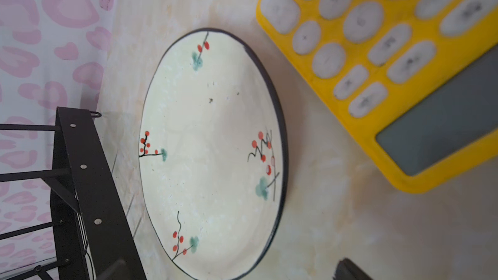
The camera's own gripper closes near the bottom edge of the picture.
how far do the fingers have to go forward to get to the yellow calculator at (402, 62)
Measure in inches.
Ignoring sideways offset, the yellow calculator at (402, 62) is ahead of the fingertips along the gripper's pointing direction by 1.2 in.
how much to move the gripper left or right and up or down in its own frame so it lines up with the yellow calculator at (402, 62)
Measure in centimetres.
In the tool frame, pointing the fingers straight at the yellow calculator at (402, 62) calls for a shift of 7.2 cm right and 8.0 cm up.
